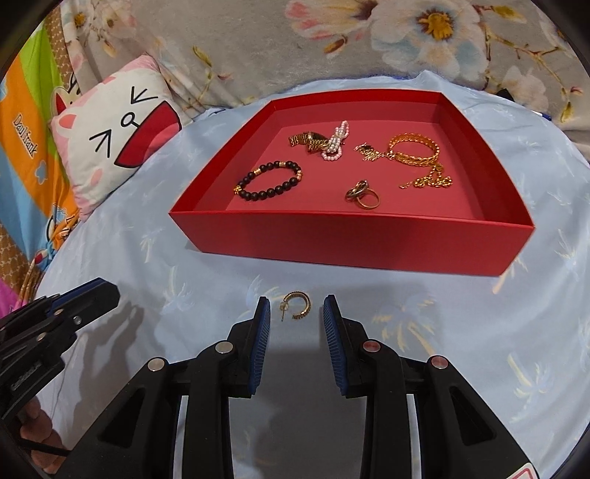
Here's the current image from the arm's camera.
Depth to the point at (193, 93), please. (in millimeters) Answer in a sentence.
The point at (193, 93) is at a depth of 452 mm.
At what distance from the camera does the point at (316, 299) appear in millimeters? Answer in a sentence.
The point at (316, 299) sits 138 mm from the camera.
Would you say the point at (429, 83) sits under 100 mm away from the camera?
No.
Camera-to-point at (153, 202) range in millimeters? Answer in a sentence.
Seen from the camera, the point at (153, 202) lies at a depth of 281 mm.
